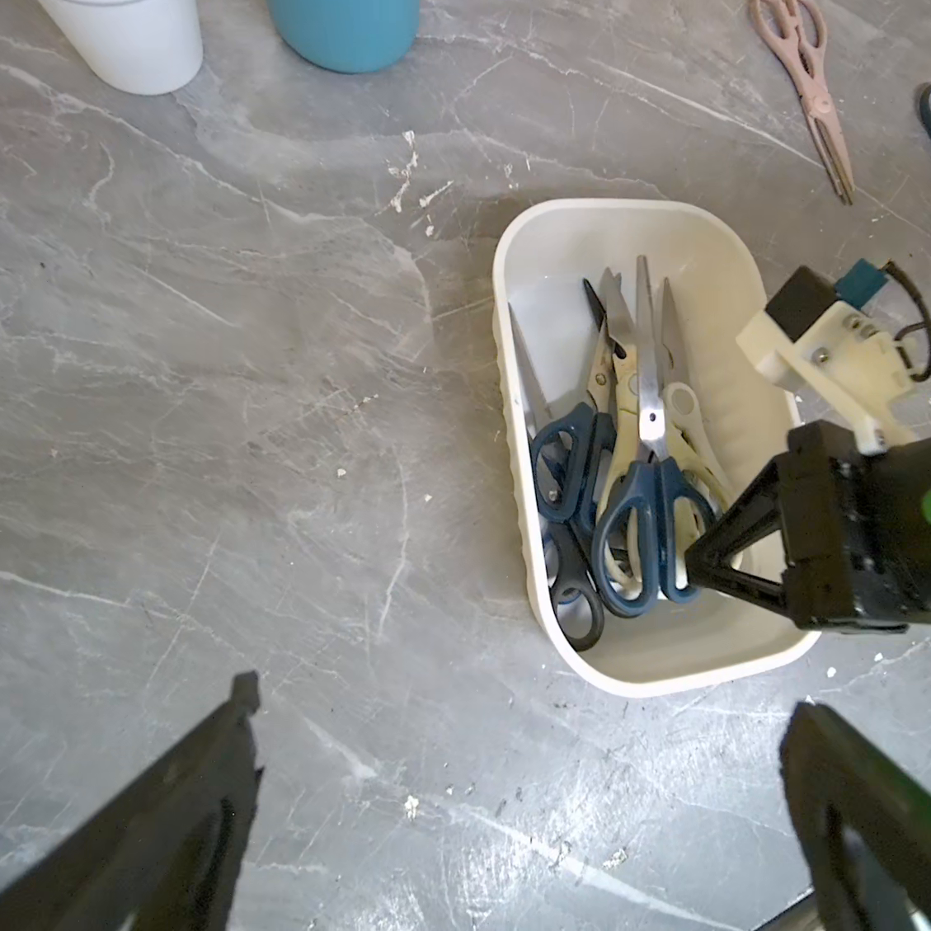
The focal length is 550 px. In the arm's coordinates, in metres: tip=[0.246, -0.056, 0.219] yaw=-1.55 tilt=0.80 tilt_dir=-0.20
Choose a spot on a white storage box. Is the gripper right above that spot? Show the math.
White storage box: pixel (619, 208)
Spot straight below the gripper: (429, 650)
Offset right in the picture: about 0.095 m
Offset up in the picture: about 0.225 m
Picture right, in the arm's axes = (cos(yaw), sin(yaw)) = (cos(-1.55), sin(-1.55)) = (0.021, -1.000)
Picture up, in the arm's axes = (-sin(yaw), cos(yaw)) = (1.000, 0.021)
Move = offset right * picture right + offset up * picture up = 0.095 * (0.021, -1.000) + 0.225 * (1.000, 0.021) = (0.227, -0.090) m
Target = tip + move = (0.246, -0.056) + (0.227, -0.090) = (0.473, -0.146) m
Distance to move = sqrt(0.227^2 + (-0.090)^2) = 0.244 m
Lined up (within 0.02 m)? 0.244 >= 0.02, so no
